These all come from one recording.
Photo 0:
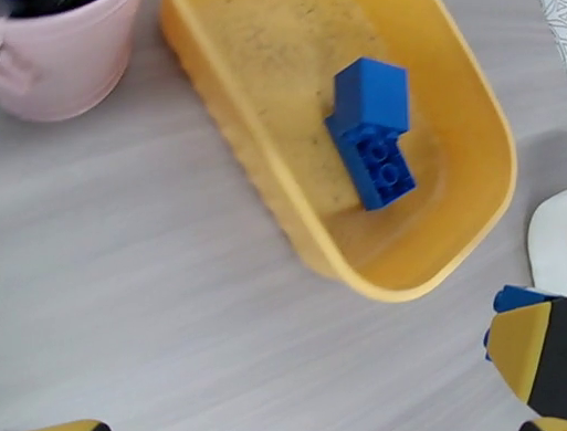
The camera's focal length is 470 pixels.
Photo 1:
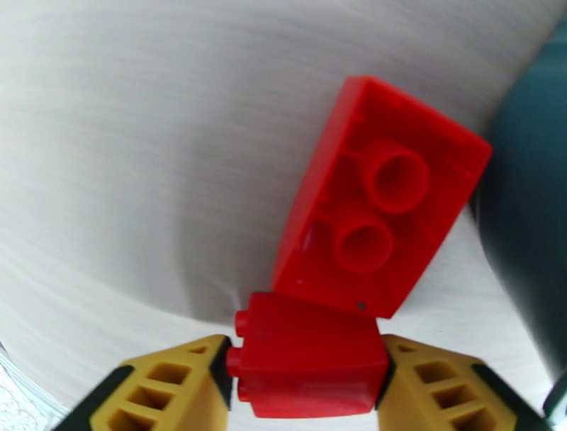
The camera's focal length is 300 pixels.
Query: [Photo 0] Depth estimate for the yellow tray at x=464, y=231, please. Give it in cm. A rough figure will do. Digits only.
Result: 27
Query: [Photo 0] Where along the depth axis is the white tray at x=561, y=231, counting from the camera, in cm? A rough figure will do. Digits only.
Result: 32
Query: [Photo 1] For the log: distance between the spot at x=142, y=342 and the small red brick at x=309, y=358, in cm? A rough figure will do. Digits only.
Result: 8
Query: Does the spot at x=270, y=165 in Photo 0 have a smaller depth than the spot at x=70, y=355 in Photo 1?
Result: No.
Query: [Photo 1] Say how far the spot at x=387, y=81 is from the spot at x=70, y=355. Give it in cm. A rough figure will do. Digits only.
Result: 20
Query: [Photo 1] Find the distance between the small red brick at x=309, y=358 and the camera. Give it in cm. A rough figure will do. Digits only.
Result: 7
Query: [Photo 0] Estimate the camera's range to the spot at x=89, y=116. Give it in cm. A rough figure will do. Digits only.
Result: 24
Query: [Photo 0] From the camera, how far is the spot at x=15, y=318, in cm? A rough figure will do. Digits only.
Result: 21
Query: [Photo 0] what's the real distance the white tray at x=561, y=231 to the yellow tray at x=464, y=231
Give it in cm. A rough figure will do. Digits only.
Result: 12
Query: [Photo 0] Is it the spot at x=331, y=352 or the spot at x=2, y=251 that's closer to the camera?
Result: spot at x=2, y=251
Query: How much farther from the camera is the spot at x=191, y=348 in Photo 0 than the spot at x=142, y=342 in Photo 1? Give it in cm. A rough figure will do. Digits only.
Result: 14
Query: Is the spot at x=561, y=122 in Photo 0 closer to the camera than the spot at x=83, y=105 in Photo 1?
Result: No.
